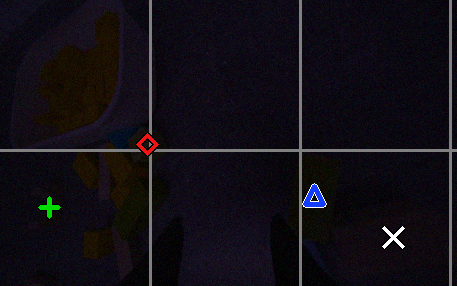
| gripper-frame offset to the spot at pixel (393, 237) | 0.11 m to the right, then 0.01 m down, then 0.00 m forward |
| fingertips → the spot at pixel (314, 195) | 0.07 m |
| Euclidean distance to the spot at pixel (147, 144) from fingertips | 0.14 m |
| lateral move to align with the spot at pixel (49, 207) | 0.31 m to the left |
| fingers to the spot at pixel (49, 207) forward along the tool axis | 0.13 m |
